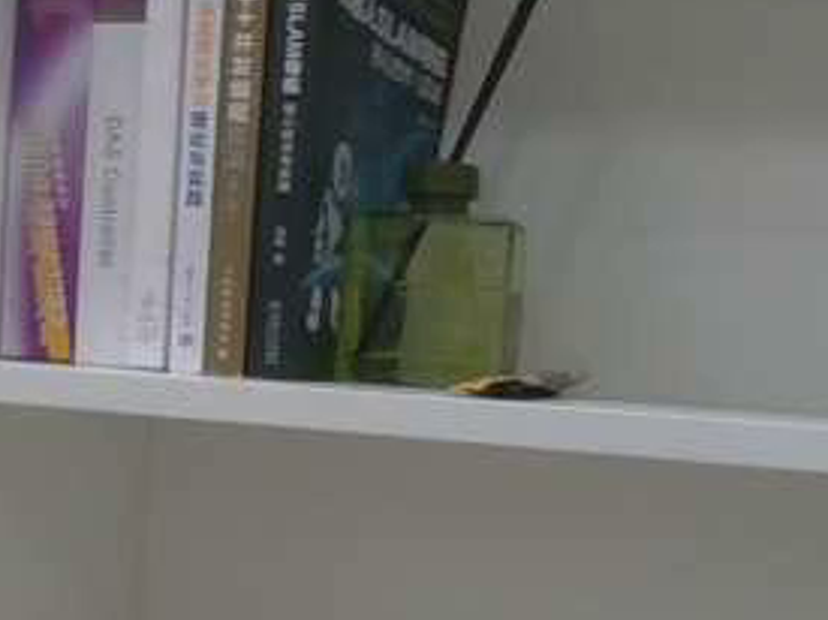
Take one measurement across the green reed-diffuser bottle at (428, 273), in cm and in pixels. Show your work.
Actual span ~ 8.9 cm
Edges: (347, 271), (518, 277)
Apparent span = sqrt((518 - 347)**2 + (277 - 271)**2) = 171 px
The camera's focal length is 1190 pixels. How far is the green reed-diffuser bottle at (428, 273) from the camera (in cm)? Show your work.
Distance = focal length * actual span / apparent span = 1190 * 8.9 / 171 = 61.9 cm
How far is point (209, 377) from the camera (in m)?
0.531
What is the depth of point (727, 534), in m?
0.701
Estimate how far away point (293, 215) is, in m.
0.555
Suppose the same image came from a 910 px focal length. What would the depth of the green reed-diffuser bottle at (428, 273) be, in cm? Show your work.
Distance = focal length * actual span / apparent span = 910 * 8.9 / 171 = 47.4 cm
